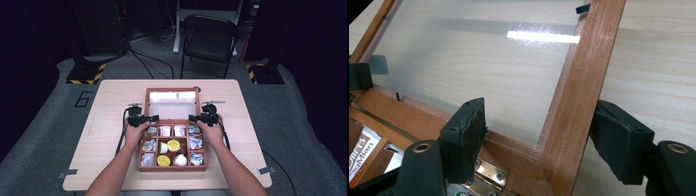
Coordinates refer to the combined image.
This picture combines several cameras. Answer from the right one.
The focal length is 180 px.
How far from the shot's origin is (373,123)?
13.2 cm

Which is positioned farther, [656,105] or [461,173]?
[656,105]

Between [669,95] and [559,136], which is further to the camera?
[669,95]

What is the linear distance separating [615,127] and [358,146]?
0.657 feet

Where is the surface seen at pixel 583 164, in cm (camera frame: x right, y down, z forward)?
(4.4, 4.8, 13.0)

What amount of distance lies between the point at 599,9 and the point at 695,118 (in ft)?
0.329

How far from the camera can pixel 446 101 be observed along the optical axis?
0.654 ft

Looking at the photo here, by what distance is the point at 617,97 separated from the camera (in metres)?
0.144

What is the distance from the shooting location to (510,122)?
16.3 cm

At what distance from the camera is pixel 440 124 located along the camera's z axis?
0.357 ft

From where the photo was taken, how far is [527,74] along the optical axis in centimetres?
18.3

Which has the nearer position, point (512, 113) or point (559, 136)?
point (559, 136)

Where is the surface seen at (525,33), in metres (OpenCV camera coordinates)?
(0.003, -0.075, 0.211)

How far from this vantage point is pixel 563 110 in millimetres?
84

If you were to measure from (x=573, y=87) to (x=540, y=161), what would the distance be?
0.123 feet

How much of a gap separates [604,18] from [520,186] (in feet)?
0.292

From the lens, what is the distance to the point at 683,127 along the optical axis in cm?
12.2
